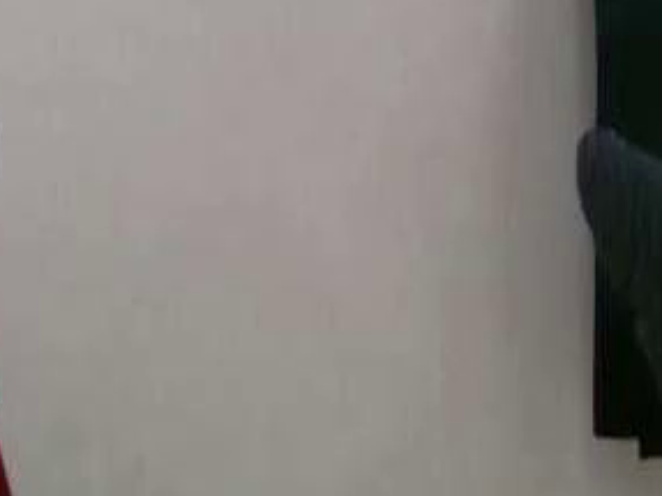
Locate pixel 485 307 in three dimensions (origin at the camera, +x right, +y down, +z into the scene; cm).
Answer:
(10.4, 2.9, 54.2)

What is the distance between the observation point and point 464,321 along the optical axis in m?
0.544

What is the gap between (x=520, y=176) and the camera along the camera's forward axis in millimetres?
518

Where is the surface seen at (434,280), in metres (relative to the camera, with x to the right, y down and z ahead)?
(0.069, 0.015, 0.535)

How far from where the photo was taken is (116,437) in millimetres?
558

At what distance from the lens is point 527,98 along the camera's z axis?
50.5 cm

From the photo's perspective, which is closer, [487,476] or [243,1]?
[243,1]

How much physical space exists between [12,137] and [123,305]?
0.390 ft

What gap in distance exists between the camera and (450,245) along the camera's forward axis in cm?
52.9

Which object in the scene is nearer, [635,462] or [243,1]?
[243,1]

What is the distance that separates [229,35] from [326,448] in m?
0.237

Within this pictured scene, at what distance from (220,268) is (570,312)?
0.790 feet

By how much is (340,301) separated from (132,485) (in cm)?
19.3

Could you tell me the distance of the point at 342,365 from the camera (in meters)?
0.550

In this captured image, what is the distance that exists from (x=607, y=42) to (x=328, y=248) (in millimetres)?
199

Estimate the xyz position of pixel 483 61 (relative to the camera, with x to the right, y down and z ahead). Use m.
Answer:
(0.097, -0.091, 0.497)

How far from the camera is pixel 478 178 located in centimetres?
51.8

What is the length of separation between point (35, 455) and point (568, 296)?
396 millimetres

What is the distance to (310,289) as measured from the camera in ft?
1.750

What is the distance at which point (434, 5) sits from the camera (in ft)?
1.595
